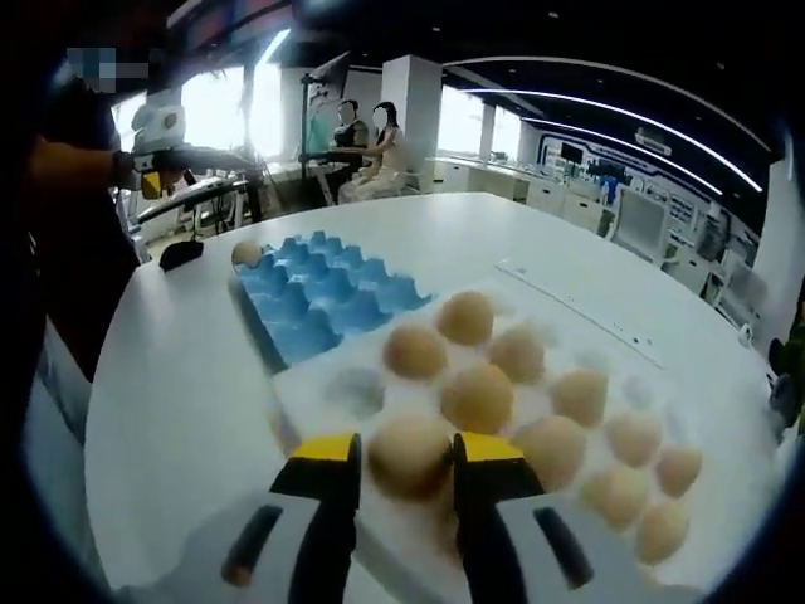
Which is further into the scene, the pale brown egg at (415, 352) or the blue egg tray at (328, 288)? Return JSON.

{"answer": "blue egg tray"}

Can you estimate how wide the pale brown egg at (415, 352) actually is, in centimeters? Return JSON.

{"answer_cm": 3.9}

